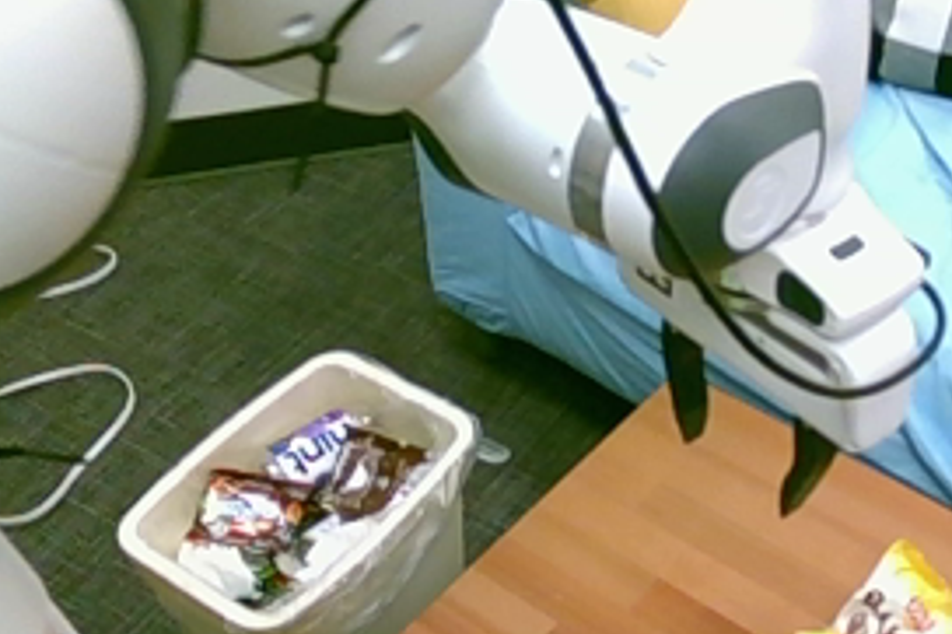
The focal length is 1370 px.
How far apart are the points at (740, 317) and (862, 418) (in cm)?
9.5
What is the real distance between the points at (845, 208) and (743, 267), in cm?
5.9
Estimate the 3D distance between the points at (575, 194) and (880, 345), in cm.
18.5
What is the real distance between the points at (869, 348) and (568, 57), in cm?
21.0
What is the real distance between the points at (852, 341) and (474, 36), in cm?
32.5
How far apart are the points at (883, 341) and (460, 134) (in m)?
0.234
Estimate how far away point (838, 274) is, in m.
0.670
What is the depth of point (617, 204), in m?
0.587
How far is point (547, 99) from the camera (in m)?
0.598
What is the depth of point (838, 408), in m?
0.717
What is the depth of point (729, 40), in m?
0.582
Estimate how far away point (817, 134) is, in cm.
60.8
